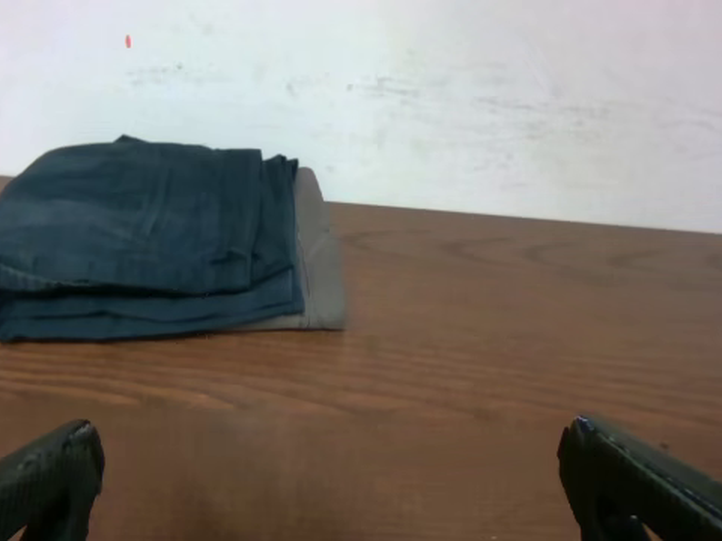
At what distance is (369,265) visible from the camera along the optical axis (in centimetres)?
49.2

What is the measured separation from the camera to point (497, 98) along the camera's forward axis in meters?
0.558

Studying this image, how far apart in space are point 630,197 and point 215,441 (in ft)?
1.927

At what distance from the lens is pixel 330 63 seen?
52.3 centimetres

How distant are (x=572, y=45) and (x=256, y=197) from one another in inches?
14.81

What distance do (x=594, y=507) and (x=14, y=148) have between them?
66.2 centimetres

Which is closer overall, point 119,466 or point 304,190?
point 119,466

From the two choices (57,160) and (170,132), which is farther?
(170,132)

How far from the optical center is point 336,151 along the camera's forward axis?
1.882 feet

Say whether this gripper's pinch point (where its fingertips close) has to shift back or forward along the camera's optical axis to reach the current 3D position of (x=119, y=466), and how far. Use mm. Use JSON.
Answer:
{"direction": "forward", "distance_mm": 170}

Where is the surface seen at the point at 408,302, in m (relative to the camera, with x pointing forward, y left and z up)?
(0.447, -0.042, -0.029)

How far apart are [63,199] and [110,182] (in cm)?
5.1

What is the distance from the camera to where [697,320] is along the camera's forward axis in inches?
19.23

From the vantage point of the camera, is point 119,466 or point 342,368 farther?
point 342,368

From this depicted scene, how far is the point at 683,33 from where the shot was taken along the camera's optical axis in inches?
21.25

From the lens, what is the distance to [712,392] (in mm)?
396

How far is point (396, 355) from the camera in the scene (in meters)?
0.383

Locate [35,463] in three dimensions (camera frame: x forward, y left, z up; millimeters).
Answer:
(71, 50, -30)

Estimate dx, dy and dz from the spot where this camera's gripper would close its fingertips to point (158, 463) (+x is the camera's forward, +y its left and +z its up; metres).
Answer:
(0.176, 0.109, -0.076)

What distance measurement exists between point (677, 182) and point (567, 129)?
0.562ft

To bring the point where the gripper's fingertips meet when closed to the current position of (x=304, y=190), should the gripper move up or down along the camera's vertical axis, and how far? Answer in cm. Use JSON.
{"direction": "up", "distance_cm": 12.0}

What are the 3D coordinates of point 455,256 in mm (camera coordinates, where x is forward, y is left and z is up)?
(532, -100, 15)

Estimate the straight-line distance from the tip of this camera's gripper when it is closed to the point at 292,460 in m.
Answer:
0.210

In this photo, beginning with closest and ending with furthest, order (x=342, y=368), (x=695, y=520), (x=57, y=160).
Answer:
(x=695, y=520), (x=342, y=368), (x=57, y=160)

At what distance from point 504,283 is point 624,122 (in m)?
0.262

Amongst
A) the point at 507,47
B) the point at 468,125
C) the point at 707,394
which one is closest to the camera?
the point at 707,394

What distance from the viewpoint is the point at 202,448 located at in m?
0.284
